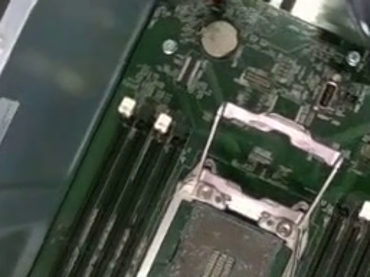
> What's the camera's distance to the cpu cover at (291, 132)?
25.3cm
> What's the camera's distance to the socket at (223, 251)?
30.2cm
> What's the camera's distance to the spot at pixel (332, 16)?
32.2cm
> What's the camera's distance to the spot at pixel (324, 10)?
32.2cm
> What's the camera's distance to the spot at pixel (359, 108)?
30.3cm
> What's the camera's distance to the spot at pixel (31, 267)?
31.7cm
